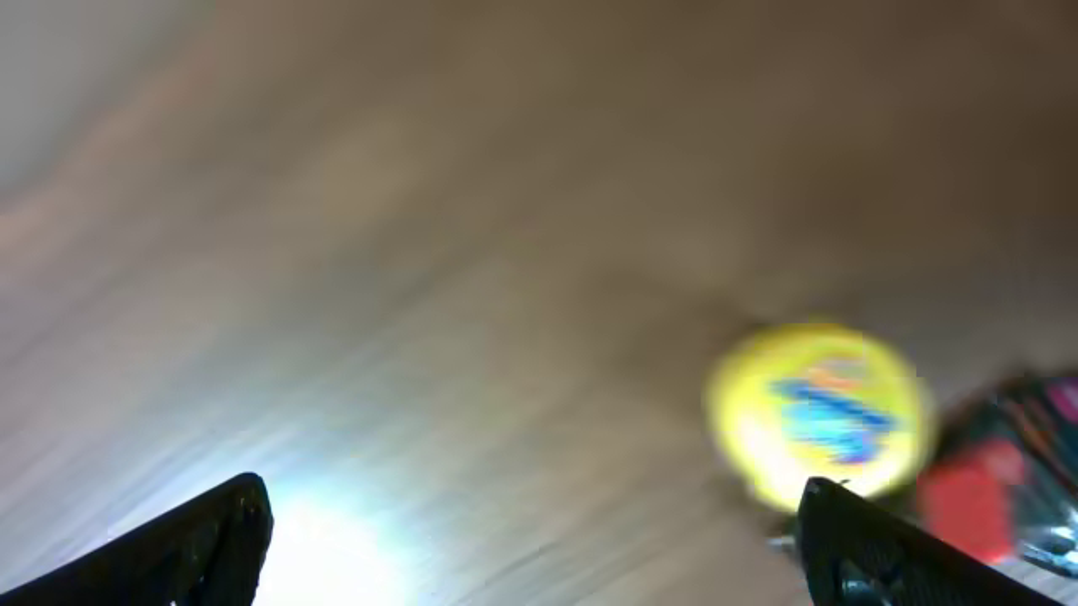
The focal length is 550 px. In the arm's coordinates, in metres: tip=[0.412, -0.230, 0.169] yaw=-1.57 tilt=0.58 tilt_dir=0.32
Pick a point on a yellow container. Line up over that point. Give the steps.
Yellow container: pixel (814, 398)
Spot straight below the gripper: (609, 412)
Error right in the image ≈ 0.088 m
Error up in the image ≈ 0.010 m
Image right, in the arm's axes = (cos(yaw), sin(yaw)) = (cos(-1.57), sin(-1.57)) = (0.001, -1.000)
Image up, in the arm's axes = (-sin(yaw), cos(yaw)) = (1.000, 0.001)
Move = error right × image right + error up × image up = 0.088 × (0.001, -1.000) + 0.010 × (1.000, 0.001) = (0.010, -0.088) m
Target = tip + move = (0.412, -0.230) + (0.010, -0.088) = (0.422, -0.318) m
Length of the move = √(0.010² + (-0.088)²) = 0.089 m
Lined up before the move (within 0.02 m)? 0.089 ≥ 0.02, so no
